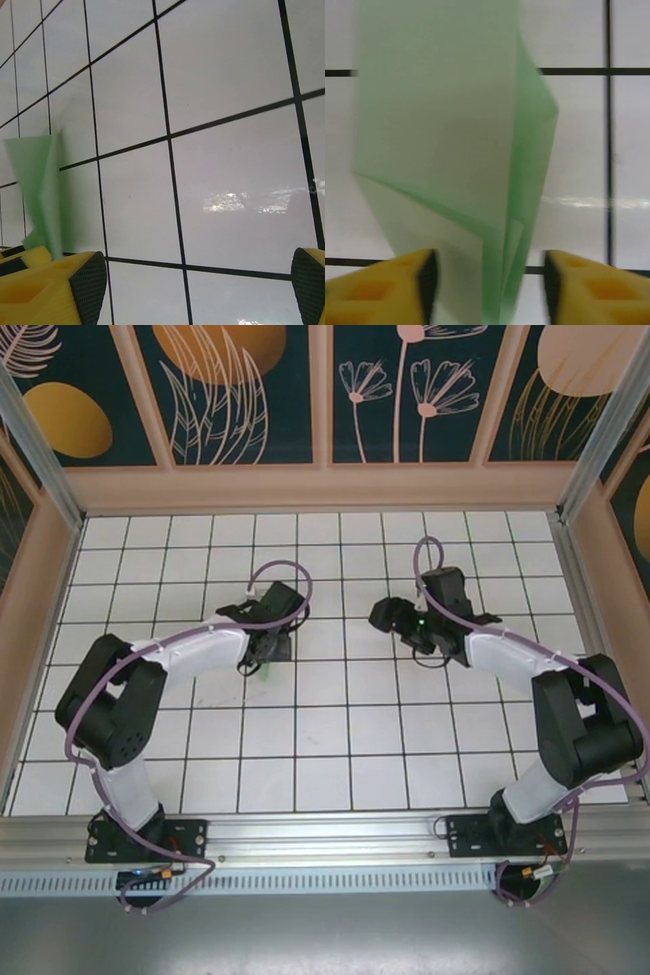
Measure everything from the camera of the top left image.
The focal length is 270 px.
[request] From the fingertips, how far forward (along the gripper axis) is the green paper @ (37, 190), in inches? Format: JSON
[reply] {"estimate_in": 7.9}
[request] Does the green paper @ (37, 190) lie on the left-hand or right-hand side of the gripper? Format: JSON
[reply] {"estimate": "left"}
